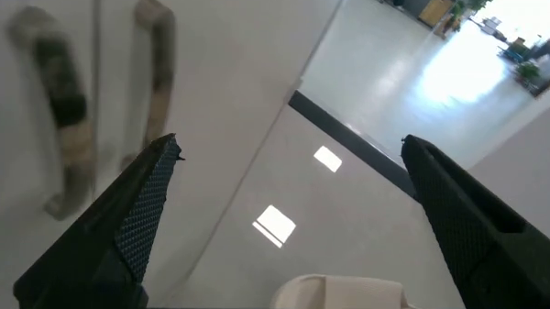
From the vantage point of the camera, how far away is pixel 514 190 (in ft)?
3.465

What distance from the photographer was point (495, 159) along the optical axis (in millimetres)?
1066

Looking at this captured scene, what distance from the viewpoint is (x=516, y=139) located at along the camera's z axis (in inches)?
39.87

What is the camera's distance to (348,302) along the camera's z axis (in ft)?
0.884
